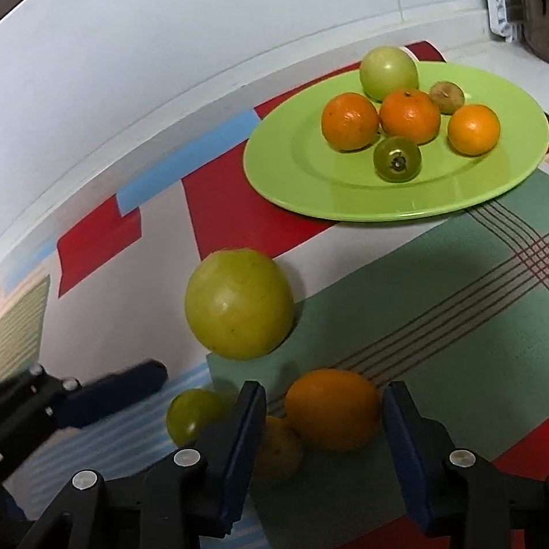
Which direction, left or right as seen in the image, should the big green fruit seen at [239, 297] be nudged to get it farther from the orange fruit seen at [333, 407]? Left.
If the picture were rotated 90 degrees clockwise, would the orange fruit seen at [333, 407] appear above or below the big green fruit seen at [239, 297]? Below.
